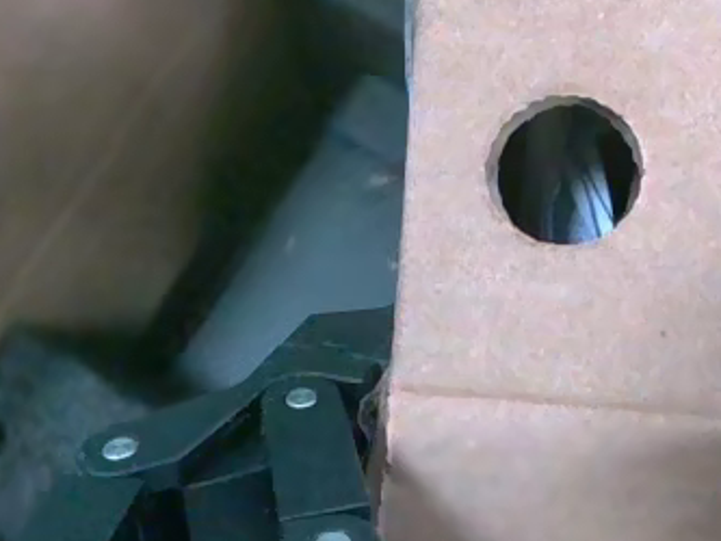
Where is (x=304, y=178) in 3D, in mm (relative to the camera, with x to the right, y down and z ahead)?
(-31, -54, 566)

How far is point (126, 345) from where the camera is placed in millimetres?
574

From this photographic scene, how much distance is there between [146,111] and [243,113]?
4.07 inches

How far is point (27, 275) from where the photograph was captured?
45.2 centimetres

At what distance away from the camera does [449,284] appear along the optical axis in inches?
4.75

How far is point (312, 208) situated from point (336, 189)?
1.8 cm

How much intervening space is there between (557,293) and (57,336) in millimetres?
430

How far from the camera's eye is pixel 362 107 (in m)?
0.544

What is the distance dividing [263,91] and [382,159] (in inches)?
3.13

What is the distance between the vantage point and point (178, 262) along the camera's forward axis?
0.580 meters

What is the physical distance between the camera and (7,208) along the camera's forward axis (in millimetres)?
408

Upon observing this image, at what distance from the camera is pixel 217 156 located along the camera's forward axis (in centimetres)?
55.7

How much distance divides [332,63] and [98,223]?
0.160 meters

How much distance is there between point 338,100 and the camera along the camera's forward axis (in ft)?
1.802

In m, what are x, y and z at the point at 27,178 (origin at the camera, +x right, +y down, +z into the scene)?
(-0.134, -0.038, 0.408)

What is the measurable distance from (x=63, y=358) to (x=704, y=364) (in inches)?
15.53

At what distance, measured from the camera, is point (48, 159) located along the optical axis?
0.414m

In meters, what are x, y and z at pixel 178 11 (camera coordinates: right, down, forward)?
(-0.079, -0.115, 0.433)
